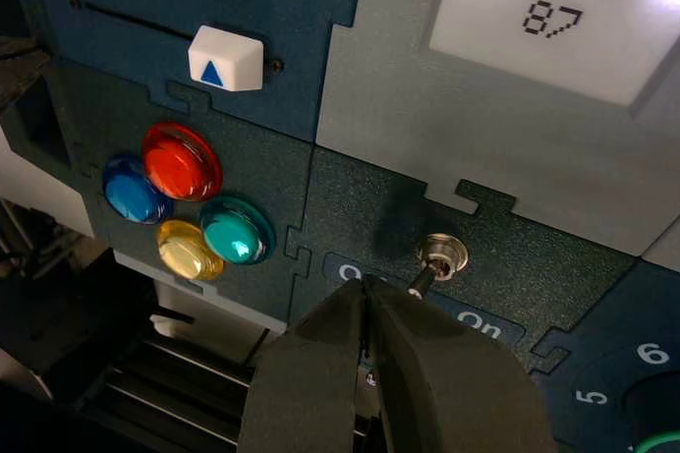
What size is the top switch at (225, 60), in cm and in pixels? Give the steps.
Actual span ~ 2.0 cm
Edges: (188, 50), (261, 70)
Span in the image = sqrt((261 - 188)**2 + (70 - 50)**2) = 76 px
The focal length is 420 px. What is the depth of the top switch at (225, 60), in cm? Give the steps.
Depth = focal length * actual span / span in the image = 420 * 2.0 / 76 = 11.1 cm
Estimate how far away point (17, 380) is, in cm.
36.3
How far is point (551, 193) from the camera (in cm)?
11.7
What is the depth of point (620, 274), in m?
0.124
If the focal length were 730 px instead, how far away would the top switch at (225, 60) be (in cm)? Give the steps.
Depth = focal length * actual span / span in the image = 730 * 2.0 / 76 = 19.2 cm
